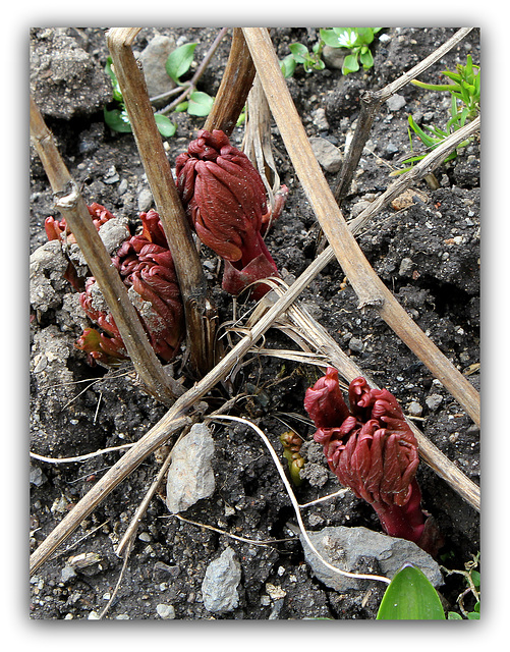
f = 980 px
Who is nearer to the camera, the clump of green leaves at (x=457, y=110) or the light grey pebble at (x=361, y=549)? Tell me briefly. The light grey pebble is in front.
Depth to the green leaf at (x=410, y=598), please. Tell me briefly. 312 mm, roughly.
Pixel (x=67, y=91) vs pixel (x=88, y=549): how much deeper into the scene is the first? Tell me briefly. Pixel (x=67, y=91) is farther by 71 mm.
